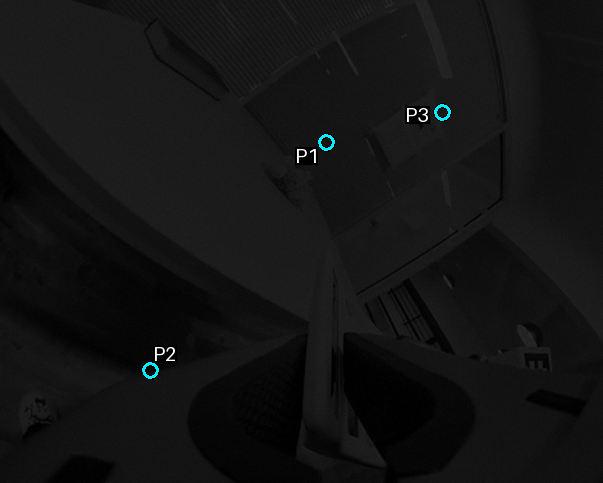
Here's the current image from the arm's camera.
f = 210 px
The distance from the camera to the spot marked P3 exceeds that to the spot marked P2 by 0.422 m.
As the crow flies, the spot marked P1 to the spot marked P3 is 0.847 m.
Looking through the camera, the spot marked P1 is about 1.170 m away.
